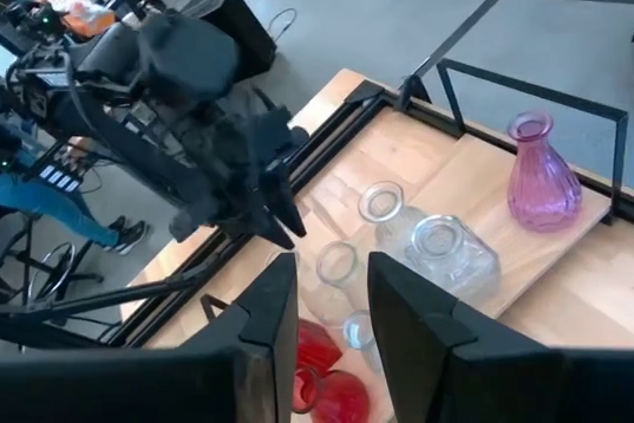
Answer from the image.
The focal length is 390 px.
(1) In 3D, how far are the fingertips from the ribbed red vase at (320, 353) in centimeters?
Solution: 36.9
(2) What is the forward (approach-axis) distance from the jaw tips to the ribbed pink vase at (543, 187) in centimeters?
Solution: 26.6
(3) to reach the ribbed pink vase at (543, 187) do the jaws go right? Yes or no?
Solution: Yes.
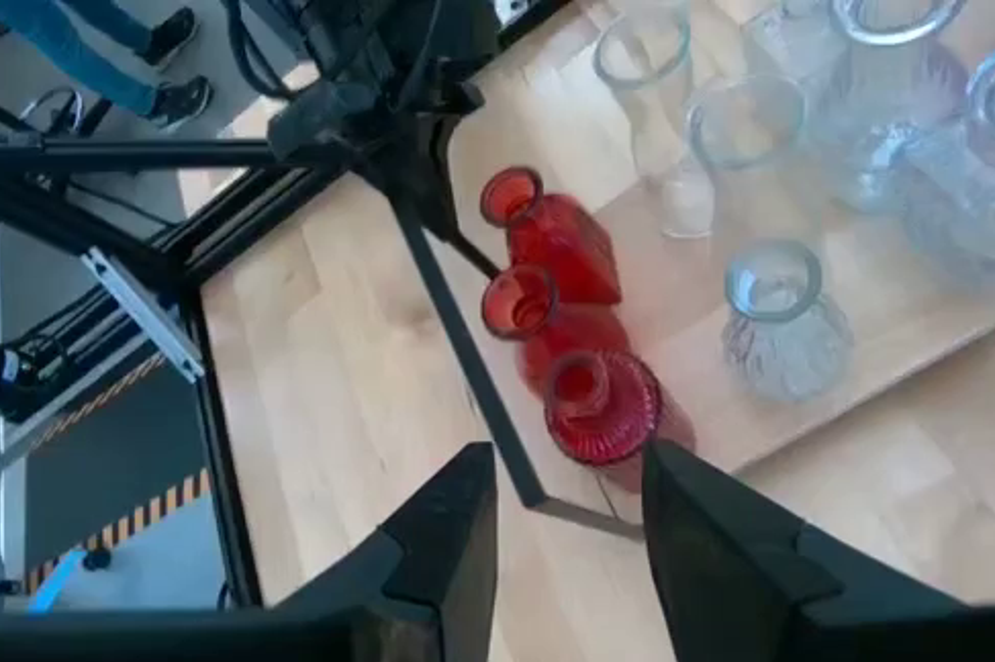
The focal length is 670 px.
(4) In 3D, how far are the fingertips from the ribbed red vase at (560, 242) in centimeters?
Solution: 26.0
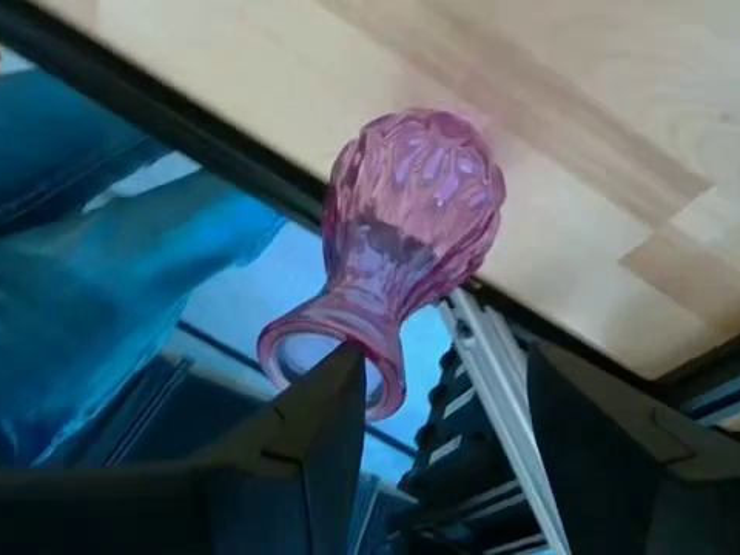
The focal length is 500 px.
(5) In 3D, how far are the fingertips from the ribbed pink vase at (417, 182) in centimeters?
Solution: 5.3
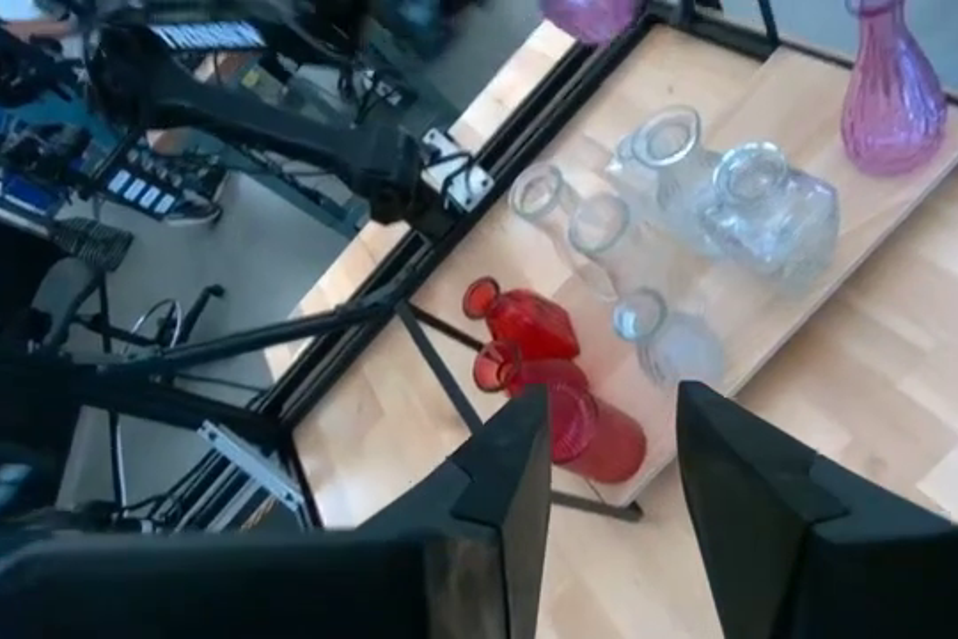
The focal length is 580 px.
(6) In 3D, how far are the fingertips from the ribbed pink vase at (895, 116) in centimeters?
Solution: 40.0
